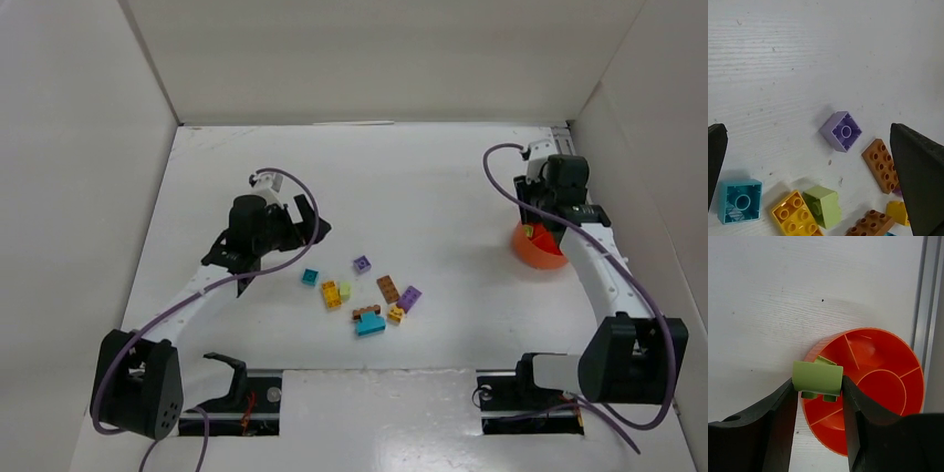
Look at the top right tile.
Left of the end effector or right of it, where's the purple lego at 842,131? Right
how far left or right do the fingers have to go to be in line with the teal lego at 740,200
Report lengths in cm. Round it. 6 centimeters to the left
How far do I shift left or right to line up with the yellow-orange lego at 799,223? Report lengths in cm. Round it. 1 centimeter to the left
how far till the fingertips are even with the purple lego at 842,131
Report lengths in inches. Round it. 3 inches
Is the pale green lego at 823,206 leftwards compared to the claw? Nope
